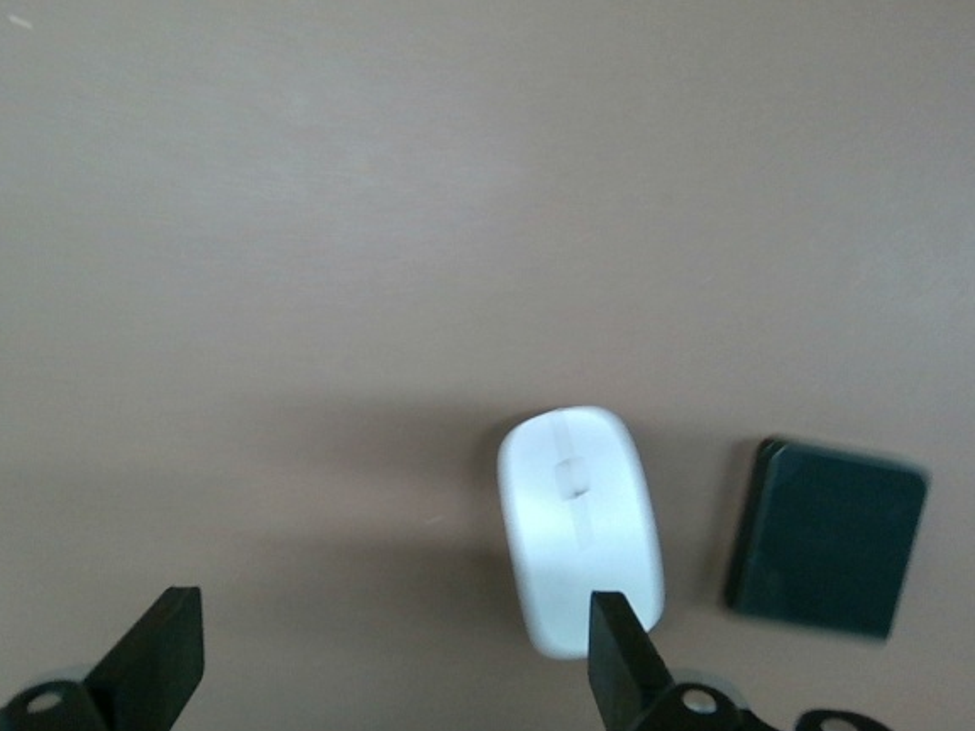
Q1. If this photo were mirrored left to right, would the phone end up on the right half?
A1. no

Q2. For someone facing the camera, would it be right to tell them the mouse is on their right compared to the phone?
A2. yes

